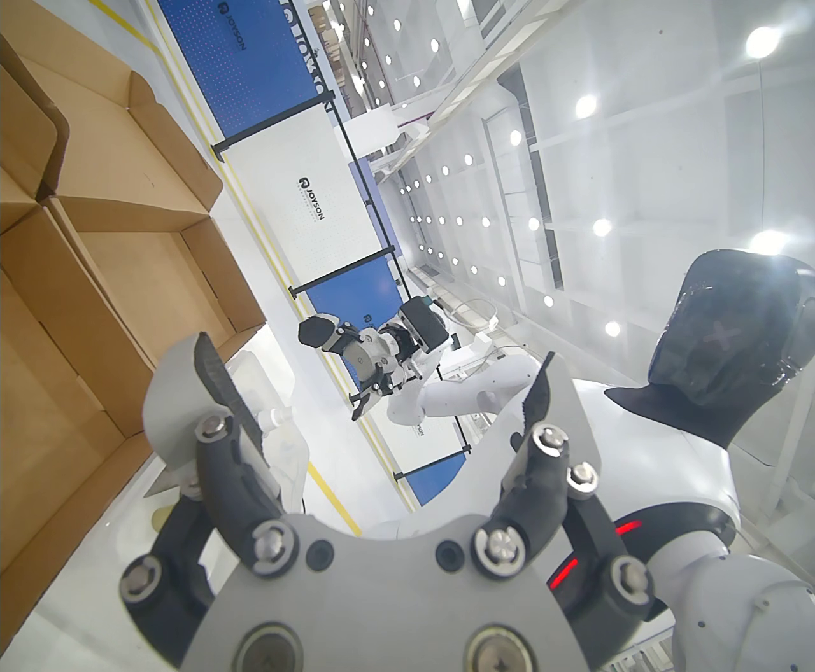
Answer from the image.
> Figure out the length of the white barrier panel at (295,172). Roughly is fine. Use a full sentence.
The length of the white barrier panel at (295,172) is about 169 centimeters.
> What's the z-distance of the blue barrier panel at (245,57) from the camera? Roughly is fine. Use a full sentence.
The blue barrier panel at (245,57) appears at a camera distance of 302 centimeters.
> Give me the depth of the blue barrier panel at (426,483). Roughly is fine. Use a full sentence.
The camera sees the blue barrier panel at (426,483) at a depth of 405 centimeters.
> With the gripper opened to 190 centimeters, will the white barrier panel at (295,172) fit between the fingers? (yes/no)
yes
